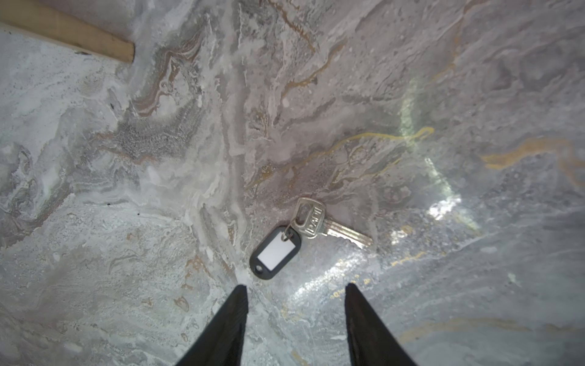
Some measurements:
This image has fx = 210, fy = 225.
Question: How far from the camera would you say the white label is? Answer skip if you can't see it.
Answer: It's 14.8 centimeters away.

Question: Point to the keys. Answer skip if you can't see it.
Answer: <319, 221>

Question: Could you figure out which of the spot at <85, 88> and the spot at <113, 258> is farther away?
Answer: That would be the spot at <113, 258>.

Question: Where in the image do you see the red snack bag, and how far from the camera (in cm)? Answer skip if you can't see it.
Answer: skip

Question: Please report the distance between the lens and the spot at <301, 218>.
Answer: Close to 13.9 centimeters.

